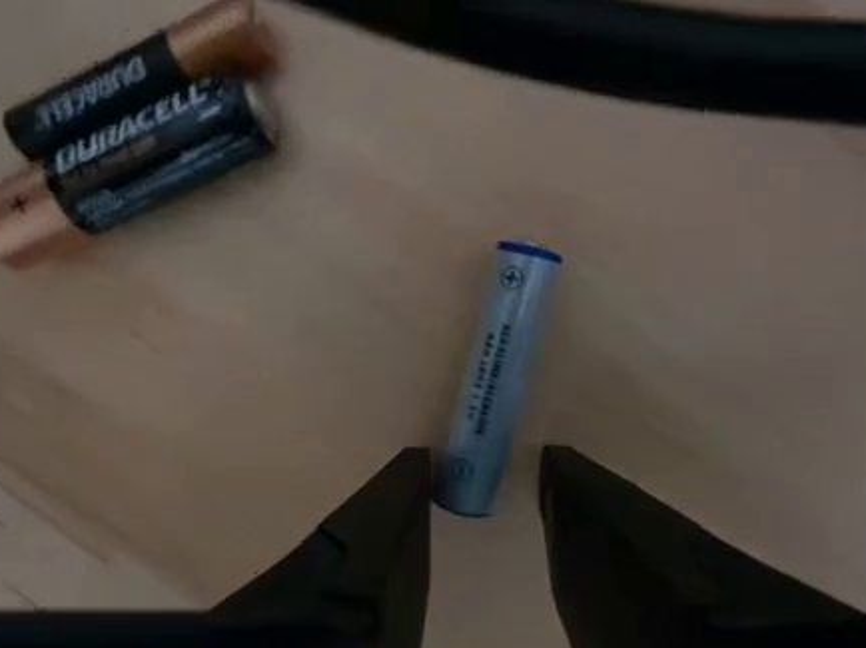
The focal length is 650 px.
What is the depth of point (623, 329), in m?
0.099
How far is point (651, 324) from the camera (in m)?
0.098
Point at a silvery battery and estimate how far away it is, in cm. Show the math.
Location: (493, 385)
Opposite edges: (461, 512), (532, 244)
Apparent size = sqrt((532 - 461)**2 + (512 - 244)**2) = 277 px
Real size ~ 4.3 cm
Depth = focal length * real size / apparent size = 650 * 4.3 / 277 = 10.1 cm
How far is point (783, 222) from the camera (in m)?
0.094
